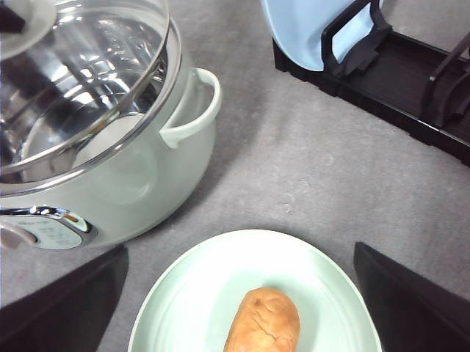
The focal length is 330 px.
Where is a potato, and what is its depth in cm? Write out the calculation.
Location: (264, 323)
Endpoints: (233, 319), (299, 319)
Span in the image = 299 - 233 = 66 px
True span ≈ 5.0 cm
Distance = focal length · true span / span in the image = 330 · 5.0 / 66 = 25.0 cm
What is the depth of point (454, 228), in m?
0.308
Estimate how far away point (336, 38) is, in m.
0.412
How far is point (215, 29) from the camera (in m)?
0.517
